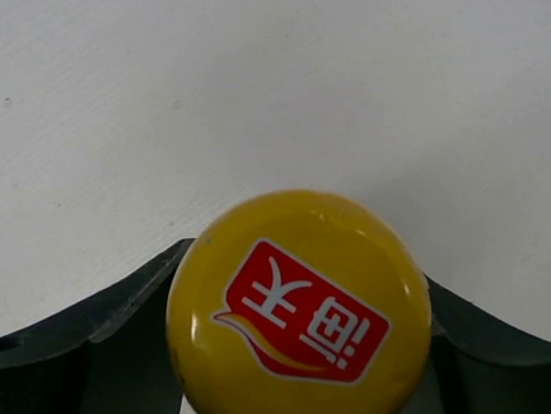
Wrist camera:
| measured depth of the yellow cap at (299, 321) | 8.8 centimetres |
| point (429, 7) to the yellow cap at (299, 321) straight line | 22.7 centimetres |
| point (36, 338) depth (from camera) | 8.1 centimetres |
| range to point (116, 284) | 11.0 centimetres |
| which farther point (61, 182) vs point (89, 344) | point (61, 182) |
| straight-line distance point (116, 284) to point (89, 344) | 3.3 centimetres |
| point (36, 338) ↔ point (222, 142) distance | 17.7 centimetres |
